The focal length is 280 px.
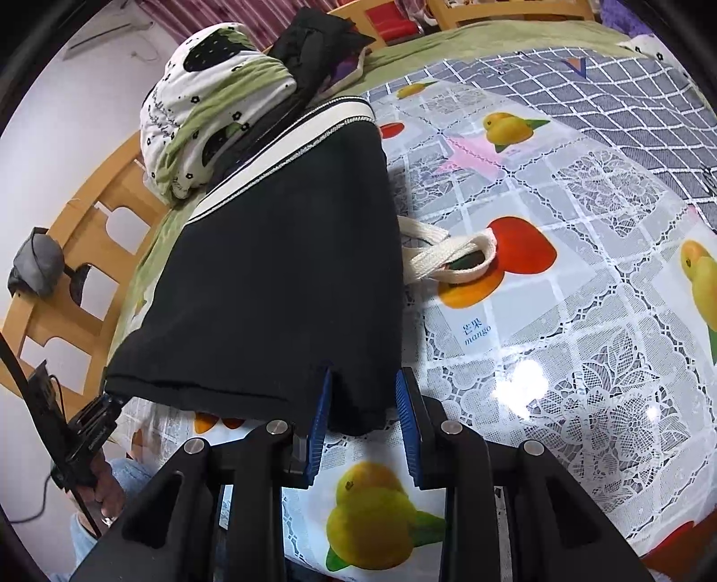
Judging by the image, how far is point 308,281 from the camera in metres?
0.164

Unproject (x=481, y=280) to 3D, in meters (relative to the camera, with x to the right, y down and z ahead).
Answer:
(0.071, -0.015, 0.157)

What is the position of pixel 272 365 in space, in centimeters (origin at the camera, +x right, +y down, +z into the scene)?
(-5.4, 3.5, 15.3)

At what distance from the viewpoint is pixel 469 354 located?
0.141 meters

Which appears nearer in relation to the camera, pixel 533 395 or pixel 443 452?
pixel 443 452

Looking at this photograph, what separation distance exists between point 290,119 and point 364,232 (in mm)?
630

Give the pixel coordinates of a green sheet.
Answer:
(471, 40)

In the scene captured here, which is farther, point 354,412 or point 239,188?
point 239,188

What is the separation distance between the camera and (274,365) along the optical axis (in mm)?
152

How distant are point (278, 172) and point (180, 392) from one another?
209mm

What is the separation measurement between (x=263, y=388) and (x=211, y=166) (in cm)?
75.8

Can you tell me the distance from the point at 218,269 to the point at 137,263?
78.5 cm

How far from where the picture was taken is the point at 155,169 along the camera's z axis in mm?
619

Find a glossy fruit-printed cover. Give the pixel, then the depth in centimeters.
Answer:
(559, 313), 12.2 centimeters

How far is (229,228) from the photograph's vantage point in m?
0.240

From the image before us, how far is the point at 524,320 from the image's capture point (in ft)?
0.434

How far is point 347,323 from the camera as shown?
0.141 metres

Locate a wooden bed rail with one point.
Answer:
(90,210)

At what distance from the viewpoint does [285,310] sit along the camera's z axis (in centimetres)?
16.6

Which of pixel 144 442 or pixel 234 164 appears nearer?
pixel 144 442
